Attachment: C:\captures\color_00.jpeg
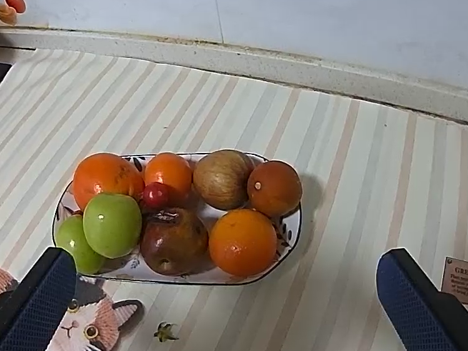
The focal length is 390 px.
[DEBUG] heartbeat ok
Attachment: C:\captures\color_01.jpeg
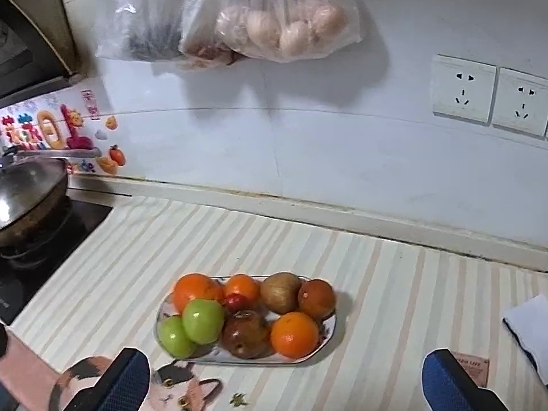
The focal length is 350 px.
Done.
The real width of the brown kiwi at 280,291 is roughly 5 cm.
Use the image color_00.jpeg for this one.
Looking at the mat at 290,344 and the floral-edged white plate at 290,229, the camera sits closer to the mat.
